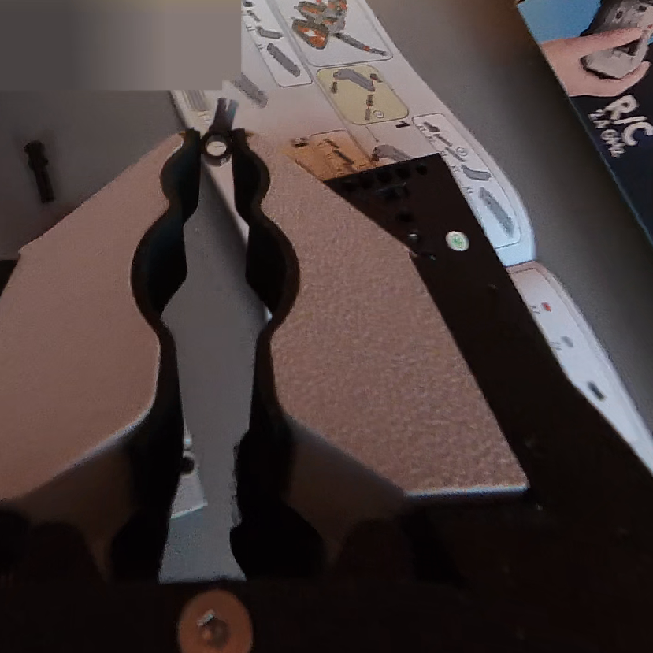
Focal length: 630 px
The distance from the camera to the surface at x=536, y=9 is 30.4 cm.
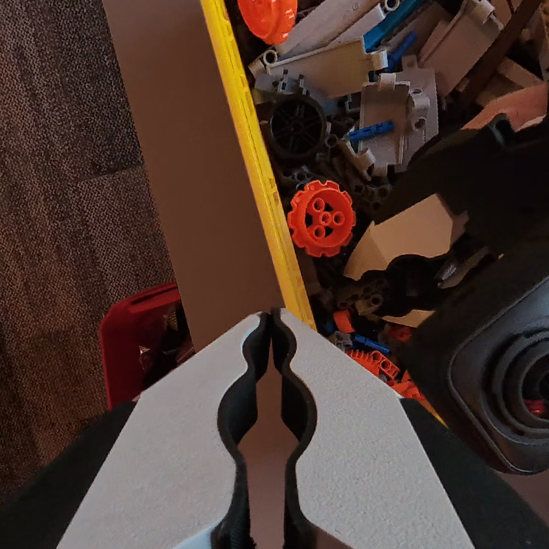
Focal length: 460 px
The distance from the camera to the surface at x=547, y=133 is 14.5 cm.
